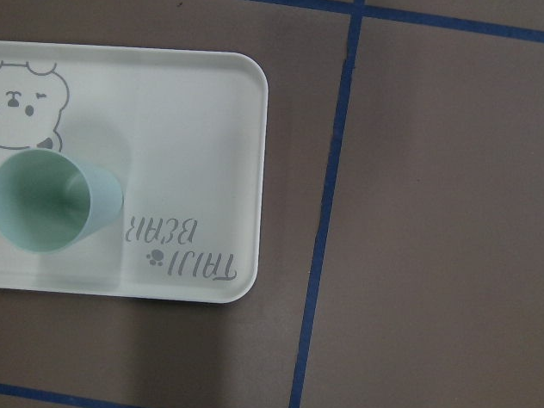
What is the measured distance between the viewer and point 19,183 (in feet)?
1.019

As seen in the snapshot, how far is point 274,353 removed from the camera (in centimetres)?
37.2

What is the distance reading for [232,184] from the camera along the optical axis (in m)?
0.363

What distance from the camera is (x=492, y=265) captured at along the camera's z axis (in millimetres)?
364

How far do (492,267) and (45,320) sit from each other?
0.419 m

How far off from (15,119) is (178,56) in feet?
0.531

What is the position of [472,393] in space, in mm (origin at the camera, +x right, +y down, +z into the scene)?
(187, 177, 369)

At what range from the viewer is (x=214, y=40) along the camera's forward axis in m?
0.358

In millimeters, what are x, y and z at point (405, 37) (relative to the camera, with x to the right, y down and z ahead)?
(120, -149, 355)

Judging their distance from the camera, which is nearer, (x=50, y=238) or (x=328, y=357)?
(x=50, y=238)

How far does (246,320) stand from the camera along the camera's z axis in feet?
1.217

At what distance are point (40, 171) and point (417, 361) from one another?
0.371 meters

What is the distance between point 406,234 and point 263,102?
177mm

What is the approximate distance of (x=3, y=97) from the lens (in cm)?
36.4

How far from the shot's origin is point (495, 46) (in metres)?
0.354

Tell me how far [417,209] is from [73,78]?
0.335m

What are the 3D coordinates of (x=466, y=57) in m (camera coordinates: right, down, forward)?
(0.174, -0.131, 0.355)

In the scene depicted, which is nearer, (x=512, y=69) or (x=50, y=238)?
(x=50, y=238)

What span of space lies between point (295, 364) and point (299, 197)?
0.512ft

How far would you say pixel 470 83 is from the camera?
0.356 m

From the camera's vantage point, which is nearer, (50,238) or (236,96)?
(50,238)
